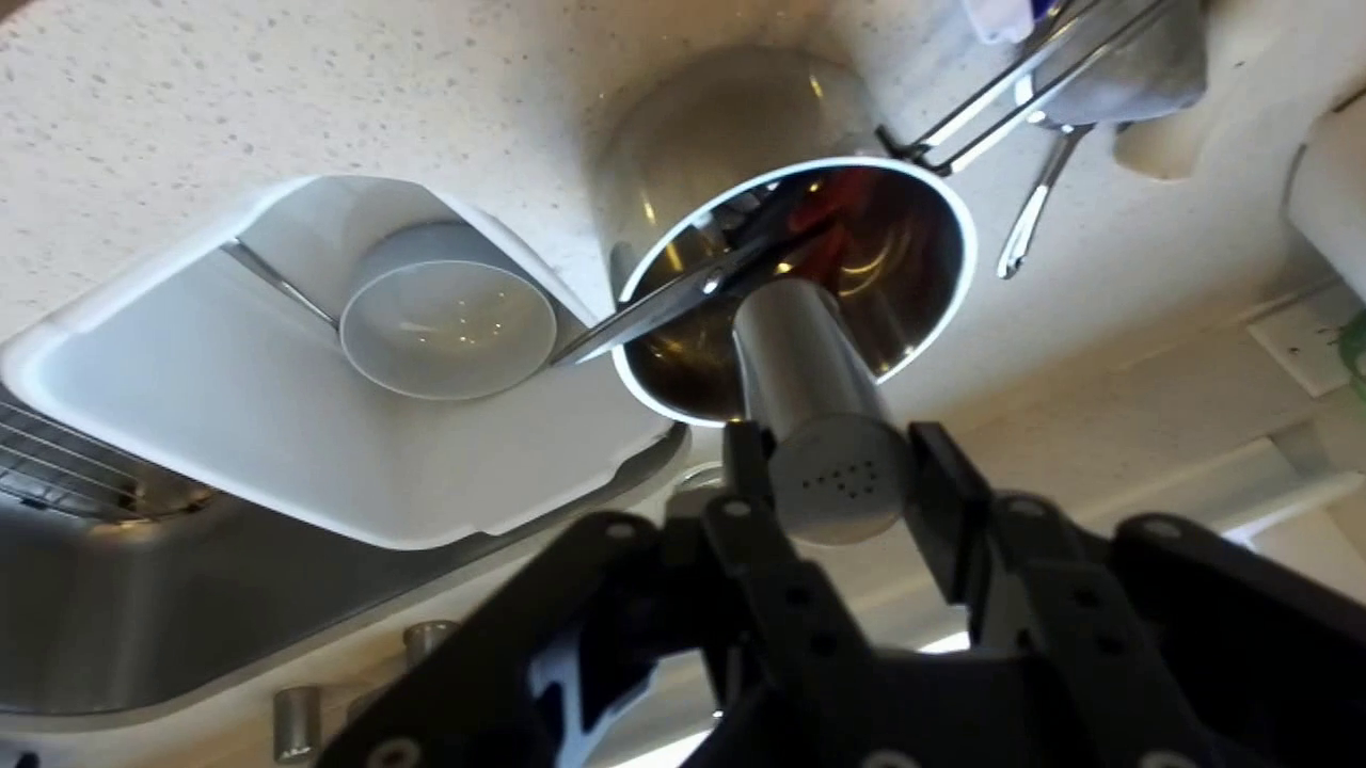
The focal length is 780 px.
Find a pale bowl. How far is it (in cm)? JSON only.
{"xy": [449, 340], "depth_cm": 71.8}
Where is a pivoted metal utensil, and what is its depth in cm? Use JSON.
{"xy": [667, 307], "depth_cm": 34.4}
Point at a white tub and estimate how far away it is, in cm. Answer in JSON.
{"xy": [245, 410], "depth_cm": 61.2}
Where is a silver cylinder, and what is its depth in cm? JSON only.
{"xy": [804, 348], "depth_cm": 17.9}
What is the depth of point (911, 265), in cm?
40.7
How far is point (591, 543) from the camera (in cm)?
11.5
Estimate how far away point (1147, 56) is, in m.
0.381
